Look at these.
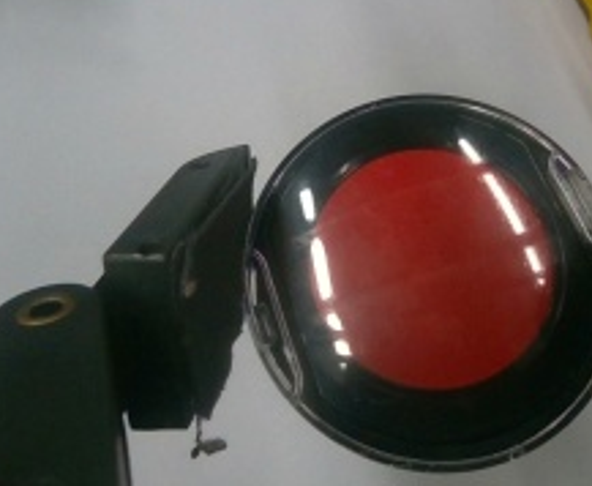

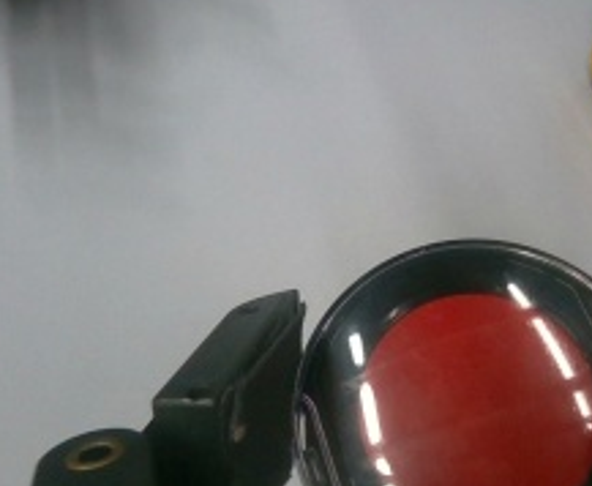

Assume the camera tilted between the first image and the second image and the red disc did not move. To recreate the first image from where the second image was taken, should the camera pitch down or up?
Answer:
Down
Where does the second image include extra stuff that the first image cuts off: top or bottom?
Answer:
Top
